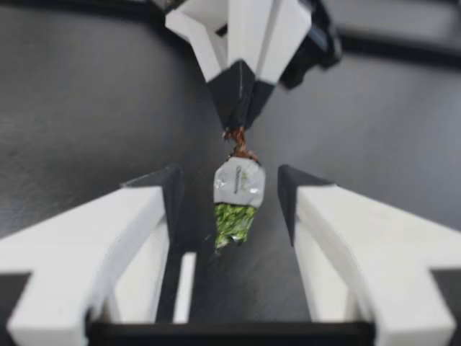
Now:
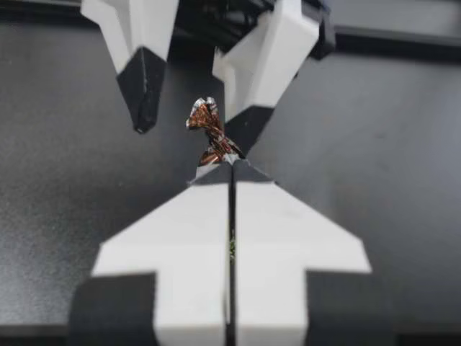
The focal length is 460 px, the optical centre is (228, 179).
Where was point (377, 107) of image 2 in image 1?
[372, 107]
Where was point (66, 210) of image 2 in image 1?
[76, 188]
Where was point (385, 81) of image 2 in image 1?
[380, 82]
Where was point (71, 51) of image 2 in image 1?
[83, 37]
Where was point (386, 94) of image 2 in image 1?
[381, 95]
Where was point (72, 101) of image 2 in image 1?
[83, 86]
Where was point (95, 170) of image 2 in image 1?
[104, 152]
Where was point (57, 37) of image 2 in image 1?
[70, 23]
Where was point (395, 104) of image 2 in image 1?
[389, 104]
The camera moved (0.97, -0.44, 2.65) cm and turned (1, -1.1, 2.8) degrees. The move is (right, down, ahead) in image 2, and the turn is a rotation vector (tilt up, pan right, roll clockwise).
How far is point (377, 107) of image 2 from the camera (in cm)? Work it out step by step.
In image 1: (372, 107)
Lens distortion: small
With the camera's turn undone = (372, 107) rotated by (-1, 1.1, -2.8) degrees = (378, 108)
Disparity in x = 378 − 377 = 1 px, too small to triangulate
Depth ≈ 51.4 cm
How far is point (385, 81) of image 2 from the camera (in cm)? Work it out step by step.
In image 1: (380, 82)
Lens distortion: small
With the camera's turn undone = (380, 82) rotated by (-1, 1.1, -2.8) degrees = (385, 82)
Disparity in y = 82 − 81 = 1 px, too small to triangulate
Depth ≈ 54.6 cm
